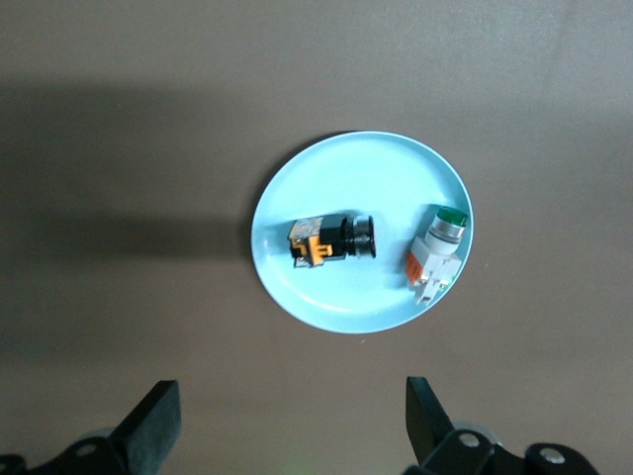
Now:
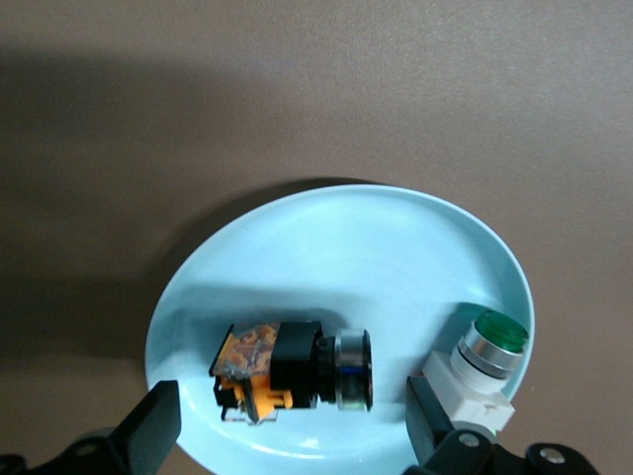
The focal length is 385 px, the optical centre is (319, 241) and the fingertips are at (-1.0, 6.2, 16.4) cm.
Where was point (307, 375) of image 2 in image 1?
[339, 237]
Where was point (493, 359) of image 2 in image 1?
[448, 231]
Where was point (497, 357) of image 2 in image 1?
[450, 230]
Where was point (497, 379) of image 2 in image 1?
[451, 243]
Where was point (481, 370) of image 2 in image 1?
[441, 239]
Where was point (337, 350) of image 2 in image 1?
[355, 226]
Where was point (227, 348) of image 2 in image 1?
[295, 228]
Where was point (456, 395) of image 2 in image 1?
[426, 254]
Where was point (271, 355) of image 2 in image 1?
[319, 228]
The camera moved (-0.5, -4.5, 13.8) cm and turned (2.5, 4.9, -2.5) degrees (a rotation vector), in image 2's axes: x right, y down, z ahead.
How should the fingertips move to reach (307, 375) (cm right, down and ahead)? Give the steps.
In image 1: (339, 237)
Lens distortion: small
Without the rotation = (339, 237) rotated by (-2.5, -4.9, 2.5) degrees = (306, 254)
Parallax in y = 254 - 375 = -121 px
Pixels from centre = 254 - 241 = 13 px
Depth = (focal length * move down - pixels from centre * move ahead) / parallax = (385 * (-4.5) - 13 * 13.8) / (-121) = (-1732.5 - 179.4) / (-121) = -1911.9 / (-121) = 15.8 cm
Right of the camera = (x - centre x) * depth / focal length = (307 - 319) * 15.8 / 385 = -0.5 cm
Down from the camera = (y - centre y) * depth / focal length = (375 - 241) * 15.8 / 385 = 5.5 cm
From the fingertips = (right, down, depth) - fingertips = (-0.5, 5.5, 15.8) - (-1.0, 6.2, 16.4) = (0.5, -0.7, -0.6) cm
Between the fingers? yes
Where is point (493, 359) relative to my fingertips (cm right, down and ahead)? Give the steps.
In image 1: (448, 231)
Lens distortion: small
Without the rotation = (448, 231) rotated by (-2.5, -4.9, 2.5) degrees = (412, 253)
Parallax in y = 253 - 359 = -106 px
Pixels from centre = 253 - 241 = 12 px
Depth = (focal length * move down - pixels from centre * move ahead) / parallax = (385 * (-4.5) - 12 * 13.8) / (-106) = (-1732.5 - 165.6) / (-106) = -1898.1 / (-106) = 17.9 cm
Right of the camera = (x - centre x) * depth / focal length = (493 - 319) * 17.9 / 385 = 8.1 cm
Down from the camera = (y - centre y) * depth / focal length = (359 - 241) * 17.9 / 385 = 5.5 cm
From the fingertips = (right, down, depth) - fingertips = (8.1, 5.5, 17.9) - (-1.0, 6.2, 16.4) = (9.1, -0.7, 1.5) cm
Between the fingers? no
